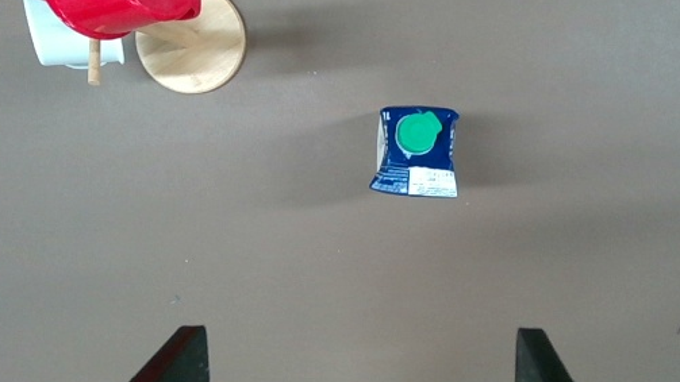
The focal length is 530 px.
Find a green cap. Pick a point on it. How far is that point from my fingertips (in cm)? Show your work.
Where the fingertips would meet: at (362, 360), depth ≈ 16.4 cm
Green cap: at (419, 128), depth ≈ 41.3 cm
Forward = object depth − fingertip depth = 41.3 − 16.4 = 24.9 cm
Right of the fingertips ≈ 3.0 cm
Down from the fingertips ≈ -8.9 cm
Distance = √(forward² + right² + down²) = √(24.9² + 3.0² + (-8.9)²) = 26.6 cm
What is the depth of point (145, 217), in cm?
62.0
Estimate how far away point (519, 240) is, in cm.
62.8
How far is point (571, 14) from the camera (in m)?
0.606
